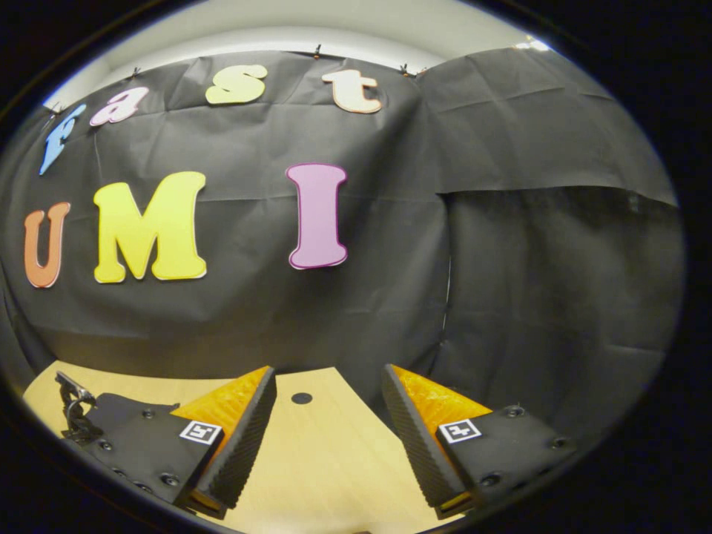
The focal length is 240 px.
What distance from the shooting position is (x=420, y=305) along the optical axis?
0.749 metres

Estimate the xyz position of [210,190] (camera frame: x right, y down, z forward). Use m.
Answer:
(-0.359, -0.223, 0.486)

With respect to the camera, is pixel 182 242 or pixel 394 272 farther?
pixel 394 272

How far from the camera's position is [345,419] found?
0.431 m

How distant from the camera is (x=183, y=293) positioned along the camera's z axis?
0.465m

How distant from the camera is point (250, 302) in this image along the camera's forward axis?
1.796ft

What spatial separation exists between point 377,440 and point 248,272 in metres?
0.526

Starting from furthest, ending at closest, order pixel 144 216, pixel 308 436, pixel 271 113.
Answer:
pixel 271 113, pixel 144 216, pixel 308 436

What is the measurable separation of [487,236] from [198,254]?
2.680ft

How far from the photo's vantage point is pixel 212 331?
0.509m

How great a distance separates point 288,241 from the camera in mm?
575

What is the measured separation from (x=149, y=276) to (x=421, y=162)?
0.906 m

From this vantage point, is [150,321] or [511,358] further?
[511,358]

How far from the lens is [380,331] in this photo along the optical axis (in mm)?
727

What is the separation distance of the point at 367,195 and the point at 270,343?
0.557 metres

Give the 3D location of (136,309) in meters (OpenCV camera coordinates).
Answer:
(-0.557, 0.121, 0.401)

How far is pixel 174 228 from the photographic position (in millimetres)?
446
